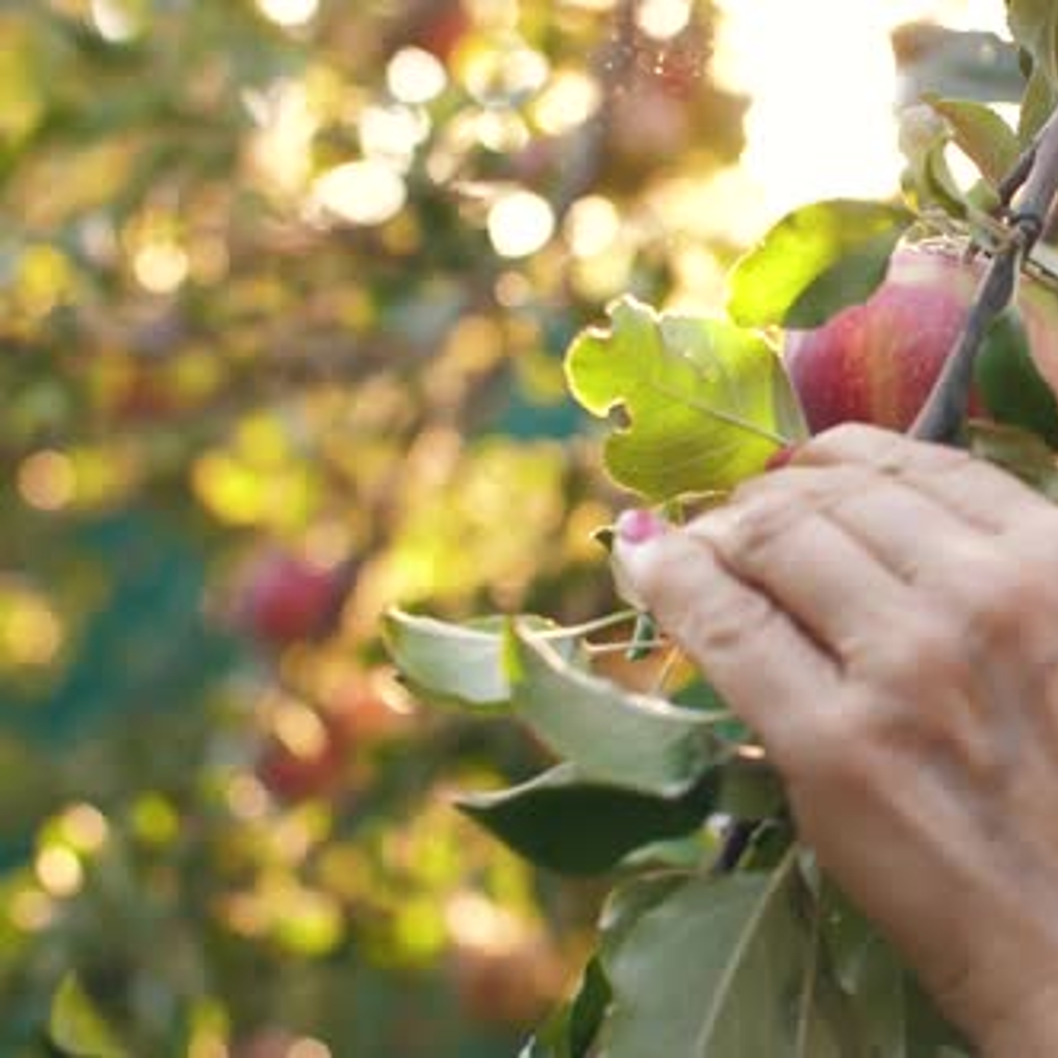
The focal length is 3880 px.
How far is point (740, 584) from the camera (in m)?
0.801
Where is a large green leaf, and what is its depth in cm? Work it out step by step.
Location: (581, 820)
Opposite edges: (457, 804), (702, 820)
Size in the image = √((702 - 457)² + (820 - 804)²) = 246 px
Physical size ≈ 5.2 cm
Distance = focal length × physical size / size in the image = 3880 × 5.2 / 246 = 82.0 cm
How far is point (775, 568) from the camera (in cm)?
79.4
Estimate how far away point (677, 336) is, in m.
0.910
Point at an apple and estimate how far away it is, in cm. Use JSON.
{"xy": [919, 342], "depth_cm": 95.9}
